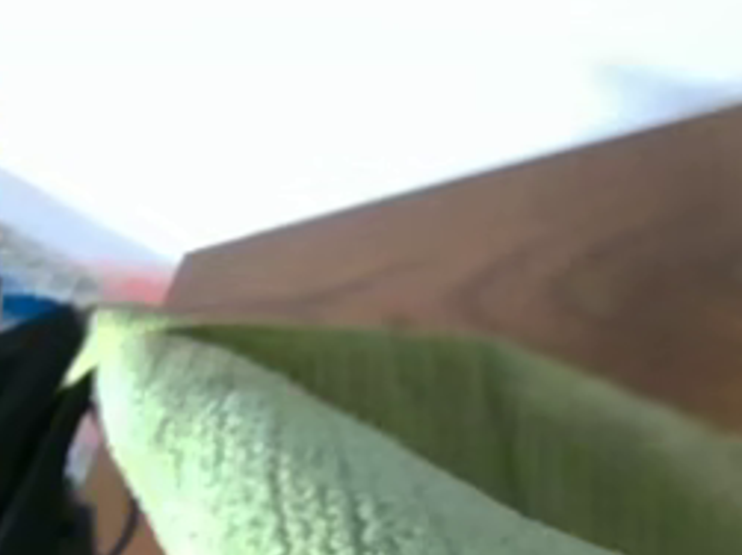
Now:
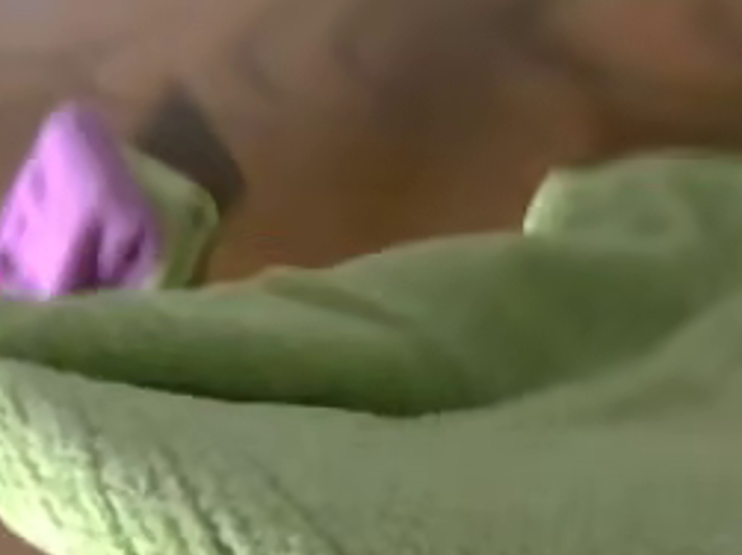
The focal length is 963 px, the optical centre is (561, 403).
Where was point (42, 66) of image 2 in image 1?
[282, 309]
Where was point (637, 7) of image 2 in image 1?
out of view
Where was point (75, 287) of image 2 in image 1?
hidden
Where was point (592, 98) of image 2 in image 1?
out of view
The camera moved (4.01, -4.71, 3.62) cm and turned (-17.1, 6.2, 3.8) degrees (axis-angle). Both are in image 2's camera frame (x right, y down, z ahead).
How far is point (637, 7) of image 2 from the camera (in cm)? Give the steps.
Match in image 1: out of view, so can't triangulate
Depth by eye: about 35.5 cm
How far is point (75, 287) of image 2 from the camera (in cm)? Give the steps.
Match in image 1: hidden, so can't triangulate
Depth by eye: about 47.4 cm
